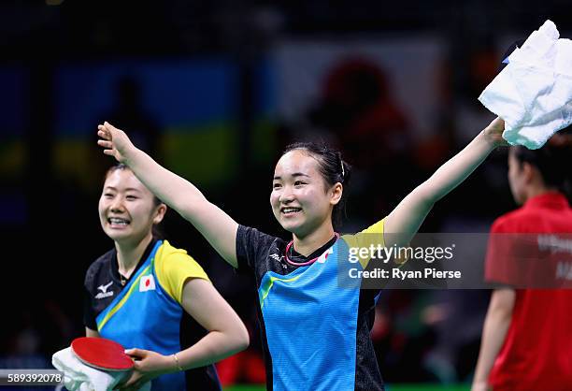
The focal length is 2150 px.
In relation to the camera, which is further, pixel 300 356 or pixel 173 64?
pixel 173 64

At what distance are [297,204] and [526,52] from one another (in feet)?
3.98

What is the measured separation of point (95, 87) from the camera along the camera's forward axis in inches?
811

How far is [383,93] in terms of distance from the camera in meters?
20.5

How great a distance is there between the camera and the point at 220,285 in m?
19.8

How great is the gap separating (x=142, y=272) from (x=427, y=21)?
10.2 m

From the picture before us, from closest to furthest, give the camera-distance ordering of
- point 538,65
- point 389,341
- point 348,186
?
point 538,65 < point 348,186 < point 389,341

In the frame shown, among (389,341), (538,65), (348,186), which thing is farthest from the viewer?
(389,341)

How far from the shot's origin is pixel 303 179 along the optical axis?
8.81 meters

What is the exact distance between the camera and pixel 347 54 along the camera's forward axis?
20.5 m

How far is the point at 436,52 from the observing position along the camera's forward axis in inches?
793

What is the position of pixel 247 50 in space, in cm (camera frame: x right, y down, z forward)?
(-36, -137, 2017)

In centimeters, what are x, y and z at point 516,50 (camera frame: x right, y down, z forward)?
(88, -55, 817)

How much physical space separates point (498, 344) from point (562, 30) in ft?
27.5

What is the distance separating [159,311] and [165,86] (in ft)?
35.3

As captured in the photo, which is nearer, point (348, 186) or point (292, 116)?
point (348, 186)

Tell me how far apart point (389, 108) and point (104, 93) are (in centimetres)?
272

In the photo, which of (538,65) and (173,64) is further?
(173,64)

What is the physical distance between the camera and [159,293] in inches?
396

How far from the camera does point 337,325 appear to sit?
847 centimetres

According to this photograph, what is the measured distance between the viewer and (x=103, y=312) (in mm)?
10328

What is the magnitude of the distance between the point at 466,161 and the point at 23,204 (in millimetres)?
12608

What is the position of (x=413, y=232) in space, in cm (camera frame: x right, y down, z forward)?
(50, 14, 840)
